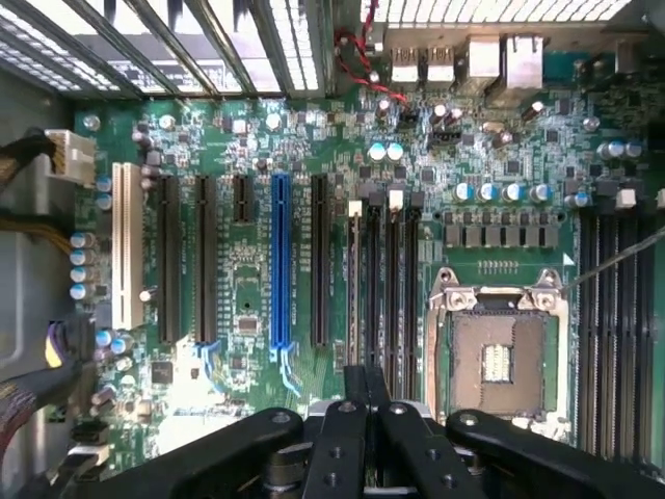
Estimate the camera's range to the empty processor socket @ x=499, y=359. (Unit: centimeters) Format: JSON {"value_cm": 21.8}
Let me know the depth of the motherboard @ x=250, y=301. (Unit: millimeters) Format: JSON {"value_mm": 223}
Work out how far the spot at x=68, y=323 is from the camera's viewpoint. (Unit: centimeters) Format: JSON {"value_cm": 20.2}
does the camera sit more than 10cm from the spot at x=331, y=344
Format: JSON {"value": true}
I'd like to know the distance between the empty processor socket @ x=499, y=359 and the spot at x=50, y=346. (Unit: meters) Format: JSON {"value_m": 0.224}
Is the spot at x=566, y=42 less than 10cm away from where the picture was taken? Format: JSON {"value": false}
